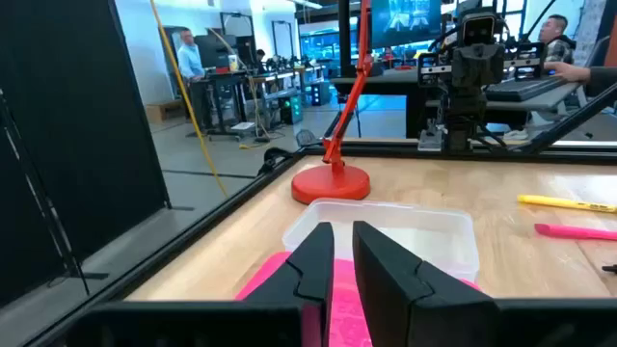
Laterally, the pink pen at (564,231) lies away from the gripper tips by 32.4 centimetres to the right.
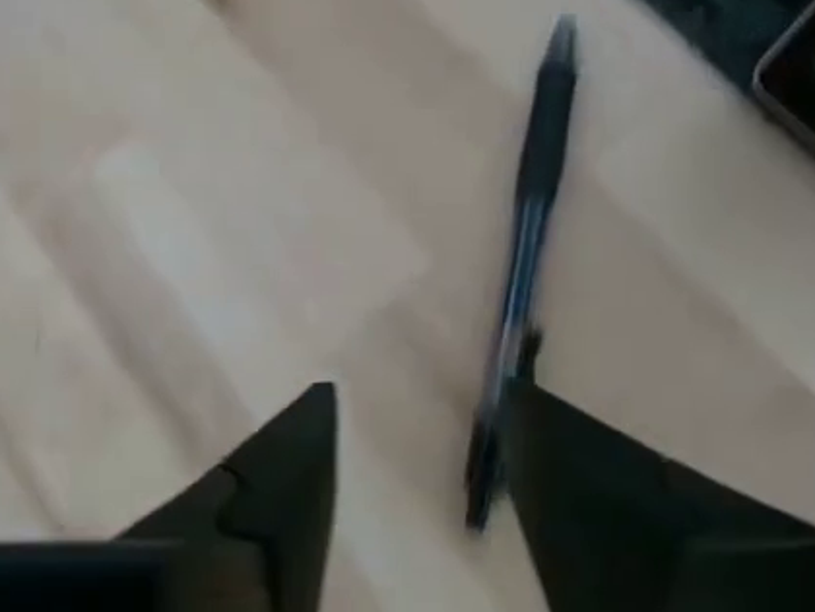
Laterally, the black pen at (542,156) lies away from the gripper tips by 4.3 centimetres to the right.
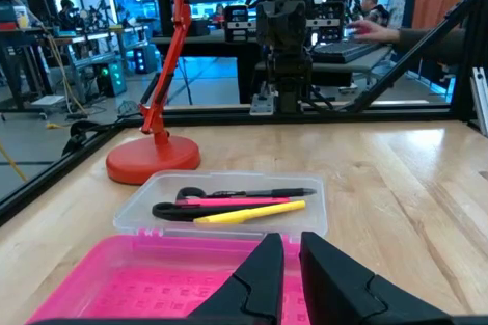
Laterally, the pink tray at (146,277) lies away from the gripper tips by 11.9 centimetres to the left.
